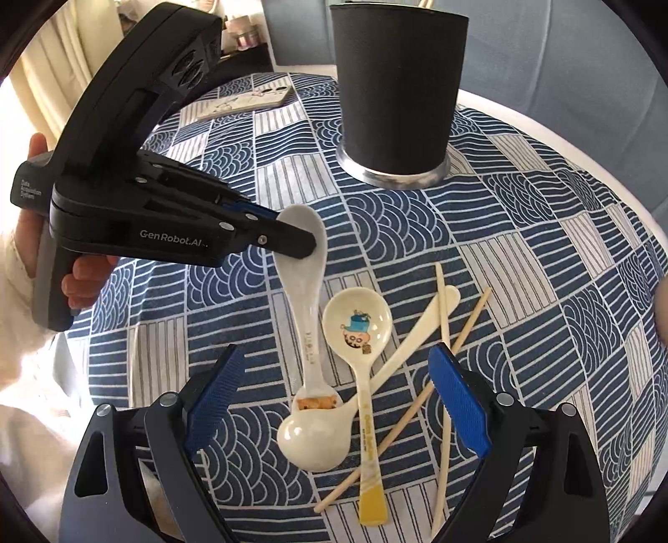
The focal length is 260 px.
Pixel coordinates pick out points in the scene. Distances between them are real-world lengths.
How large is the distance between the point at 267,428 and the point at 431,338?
12.0 cm

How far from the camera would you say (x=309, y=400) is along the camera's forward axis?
0.139 meters

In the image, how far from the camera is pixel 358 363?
0.486ft

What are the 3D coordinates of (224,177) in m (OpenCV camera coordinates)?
(-0.119, -0.110, 0.251)

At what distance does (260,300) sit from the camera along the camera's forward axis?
0.584ft

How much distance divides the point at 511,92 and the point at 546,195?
0.230 meters

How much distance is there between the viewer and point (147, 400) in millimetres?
146

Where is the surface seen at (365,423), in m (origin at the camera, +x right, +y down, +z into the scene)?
(0.018, 0.081, 0.125)

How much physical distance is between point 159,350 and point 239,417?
88mm

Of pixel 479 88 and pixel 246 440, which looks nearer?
pixel 246 440

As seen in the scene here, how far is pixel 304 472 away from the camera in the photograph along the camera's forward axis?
0.123 metres

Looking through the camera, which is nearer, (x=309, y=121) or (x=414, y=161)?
(x=414, y=161)

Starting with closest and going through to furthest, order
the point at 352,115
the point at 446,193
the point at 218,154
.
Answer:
the point at 352,115 < the point at 446,193 < the point at 218,154

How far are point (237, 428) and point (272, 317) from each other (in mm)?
81

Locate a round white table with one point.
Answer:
(561,154)

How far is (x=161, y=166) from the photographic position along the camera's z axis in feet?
0.386

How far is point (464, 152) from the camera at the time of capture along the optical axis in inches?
9.38

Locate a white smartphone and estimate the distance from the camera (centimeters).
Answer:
[246,102], 33.2 centimeters

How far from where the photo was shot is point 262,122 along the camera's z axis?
0.998ft
